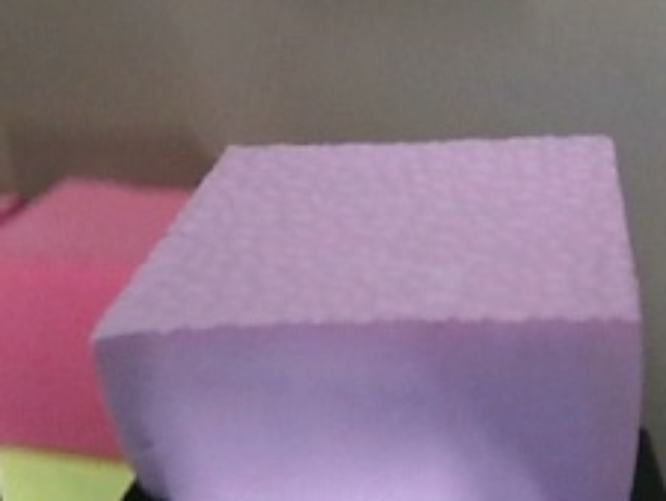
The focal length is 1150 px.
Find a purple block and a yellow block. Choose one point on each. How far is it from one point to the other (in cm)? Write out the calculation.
Purple block: pixel (371, 354), depth ≈ 12.0 cm
Yellow block: pixel (48, 490), depth ≈ 32.7 cm
Difference in the image plane ≈ 14.3 cm
Depth difference = 32.7 - 12.0 = 20.7 cm
Straight-line distance = √(difference in the image plane² + depth difference²) = √(14.3² + 20.7²) = 25.2 cm
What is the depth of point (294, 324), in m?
0.120
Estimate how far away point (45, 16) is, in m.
0.349
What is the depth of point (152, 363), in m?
0.123
